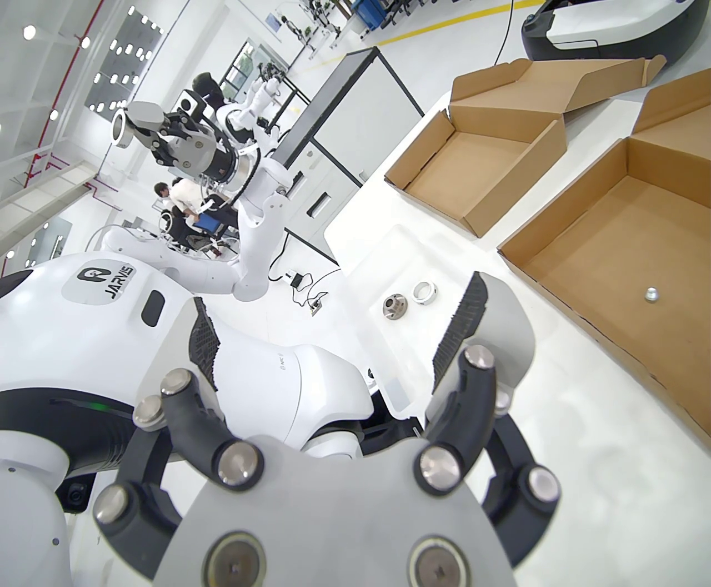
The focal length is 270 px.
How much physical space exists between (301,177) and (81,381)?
900 mm

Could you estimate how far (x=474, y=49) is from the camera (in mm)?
2043

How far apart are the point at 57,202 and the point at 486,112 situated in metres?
6.984

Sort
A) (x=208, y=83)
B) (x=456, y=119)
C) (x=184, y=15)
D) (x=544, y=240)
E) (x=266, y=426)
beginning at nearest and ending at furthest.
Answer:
(x=544, y=240) < (x=266, y=426) < (x=456, y=119) < (x=208, y=83) < (x=184, y=15)

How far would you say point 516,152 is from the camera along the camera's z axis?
1.646 feet

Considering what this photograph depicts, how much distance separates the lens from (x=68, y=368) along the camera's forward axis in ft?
0.833

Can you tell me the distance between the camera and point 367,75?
2.919 ft

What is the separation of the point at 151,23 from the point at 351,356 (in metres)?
6.345

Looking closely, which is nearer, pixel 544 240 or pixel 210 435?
pixel 210 435

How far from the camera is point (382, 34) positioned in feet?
12.451

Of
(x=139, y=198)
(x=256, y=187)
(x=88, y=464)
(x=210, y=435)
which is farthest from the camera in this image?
(x=139, y=198)

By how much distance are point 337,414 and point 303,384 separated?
8.4cm

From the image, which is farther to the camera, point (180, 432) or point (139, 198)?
point (139, 198)

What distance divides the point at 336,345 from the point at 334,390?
1322 mm

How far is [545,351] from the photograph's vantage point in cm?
33.8

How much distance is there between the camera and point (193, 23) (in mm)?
4199

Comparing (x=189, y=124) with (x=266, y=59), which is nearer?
(x=189, y=124)

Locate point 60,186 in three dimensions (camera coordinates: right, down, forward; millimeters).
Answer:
(-5235, -1861, 4707)

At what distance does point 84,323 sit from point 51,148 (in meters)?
7.260

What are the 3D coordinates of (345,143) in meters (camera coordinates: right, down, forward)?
(0.011, -0.521, 0.970)

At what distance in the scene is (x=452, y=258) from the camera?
510mm

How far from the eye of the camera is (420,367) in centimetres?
45.8

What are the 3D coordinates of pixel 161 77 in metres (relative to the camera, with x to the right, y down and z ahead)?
(-3.212, -3.746, 4.561)
